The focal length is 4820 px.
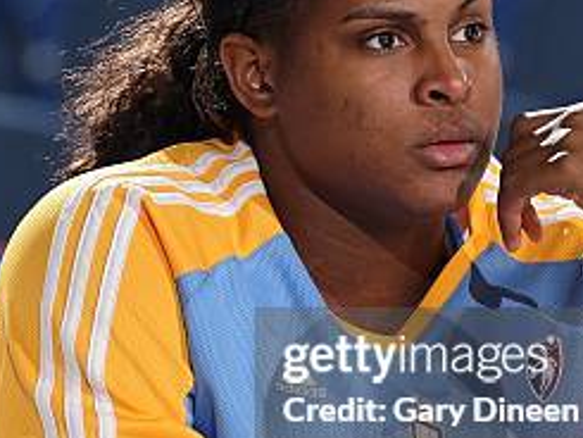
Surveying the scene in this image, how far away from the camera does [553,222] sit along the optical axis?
5236 mm

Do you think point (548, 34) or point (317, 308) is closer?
point (317, 308)

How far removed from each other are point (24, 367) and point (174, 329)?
0.15 metres

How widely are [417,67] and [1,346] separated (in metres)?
0.52

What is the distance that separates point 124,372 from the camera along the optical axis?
4728 millimetres

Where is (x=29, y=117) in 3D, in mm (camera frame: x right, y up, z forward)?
(-437, 169, 8044)

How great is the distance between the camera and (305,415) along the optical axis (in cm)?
487

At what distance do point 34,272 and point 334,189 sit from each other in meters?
0.39

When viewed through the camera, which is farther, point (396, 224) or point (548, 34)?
point (548, 34)

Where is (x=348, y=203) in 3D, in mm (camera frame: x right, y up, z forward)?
(60, 16, 5115)

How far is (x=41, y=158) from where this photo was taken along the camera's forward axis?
758cm

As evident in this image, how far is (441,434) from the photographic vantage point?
497 cm

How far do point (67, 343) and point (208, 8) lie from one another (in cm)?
62

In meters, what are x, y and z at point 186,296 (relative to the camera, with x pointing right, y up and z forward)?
(-0.10, -0.08, 4.83)

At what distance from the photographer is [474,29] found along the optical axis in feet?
16.6

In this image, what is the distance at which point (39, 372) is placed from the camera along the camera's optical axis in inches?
188

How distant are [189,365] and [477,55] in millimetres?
472

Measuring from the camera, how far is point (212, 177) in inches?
200

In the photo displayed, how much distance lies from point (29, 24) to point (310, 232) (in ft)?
13.7

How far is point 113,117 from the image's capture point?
544 cm
